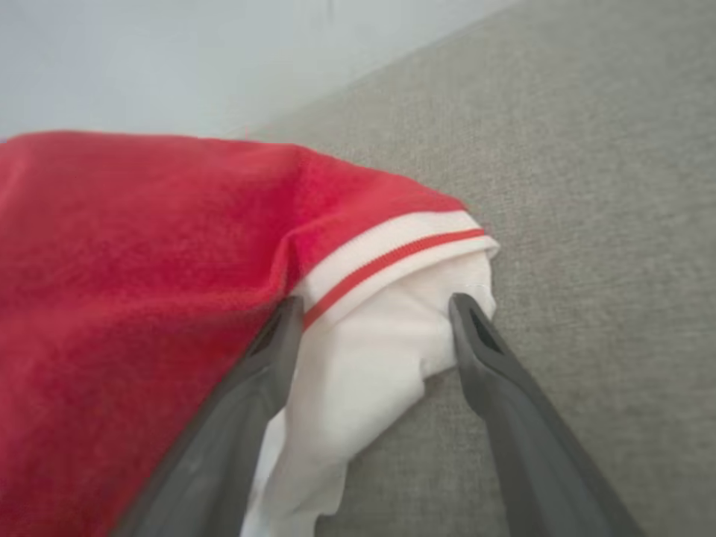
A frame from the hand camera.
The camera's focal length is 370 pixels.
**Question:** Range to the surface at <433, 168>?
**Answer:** Estimated at 14.5 cm.

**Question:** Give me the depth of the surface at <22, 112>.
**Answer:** Looks like 46.8 cm.

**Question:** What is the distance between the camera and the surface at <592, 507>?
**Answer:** It's 5.0 cm away.

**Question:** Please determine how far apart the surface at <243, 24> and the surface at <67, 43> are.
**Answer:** Close to 19.0 cm.

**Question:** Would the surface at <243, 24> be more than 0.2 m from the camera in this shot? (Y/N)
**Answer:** Y.

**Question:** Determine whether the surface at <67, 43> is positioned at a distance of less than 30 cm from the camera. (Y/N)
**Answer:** N.

